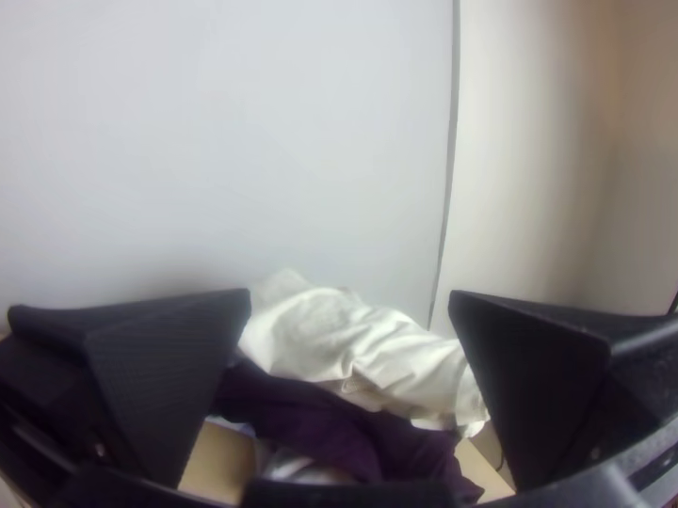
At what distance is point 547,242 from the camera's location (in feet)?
3.260

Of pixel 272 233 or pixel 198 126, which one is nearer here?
pixel 198 126

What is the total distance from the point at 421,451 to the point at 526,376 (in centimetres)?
18.3

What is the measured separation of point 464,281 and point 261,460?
0.768 metres

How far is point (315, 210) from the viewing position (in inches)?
24.28

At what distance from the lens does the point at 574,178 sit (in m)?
0.906

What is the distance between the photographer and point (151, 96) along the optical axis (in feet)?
1.343

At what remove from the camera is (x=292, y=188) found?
0.579 metres

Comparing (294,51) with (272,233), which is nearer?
(294,51)

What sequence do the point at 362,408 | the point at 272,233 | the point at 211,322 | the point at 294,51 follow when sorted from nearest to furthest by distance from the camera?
the point at 211,322 < the point at 362,408 < the point at 294,51 < the point at 272,233

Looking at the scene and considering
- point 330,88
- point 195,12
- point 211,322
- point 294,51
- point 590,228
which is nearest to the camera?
point 211,322

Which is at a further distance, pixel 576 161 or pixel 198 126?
pixel 576 161

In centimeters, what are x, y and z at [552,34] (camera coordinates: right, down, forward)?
(61.3, -61.0, 61.0)

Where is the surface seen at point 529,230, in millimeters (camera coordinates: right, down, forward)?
(615, -60, 916)

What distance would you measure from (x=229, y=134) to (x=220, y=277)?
0.277m

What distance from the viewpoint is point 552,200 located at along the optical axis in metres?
0.900

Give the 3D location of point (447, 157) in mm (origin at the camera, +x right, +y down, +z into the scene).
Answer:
(244, -213, 673)

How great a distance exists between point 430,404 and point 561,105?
977 mm

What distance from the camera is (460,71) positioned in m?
0.581

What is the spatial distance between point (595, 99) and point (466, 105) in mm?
690

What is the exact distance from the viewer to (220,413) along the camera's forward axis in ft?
0.924

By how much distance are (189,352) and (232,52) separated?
20.17 inches

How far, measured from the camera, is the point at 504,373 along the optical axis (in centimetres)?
7.3
